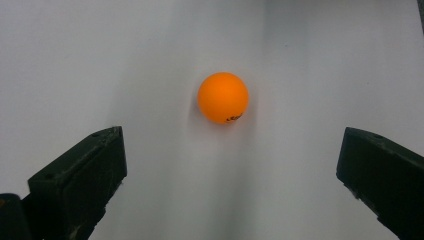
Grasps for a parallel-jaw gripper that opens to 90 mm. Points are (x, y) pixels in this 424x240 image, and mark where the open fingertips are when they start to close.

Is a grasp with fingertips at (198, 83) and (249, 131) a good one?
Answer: Yes

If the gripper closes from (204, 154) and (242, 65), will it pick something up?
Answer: Yes

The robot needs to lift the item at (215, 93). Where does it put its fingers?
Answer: [[187, 109], [260, 103]]

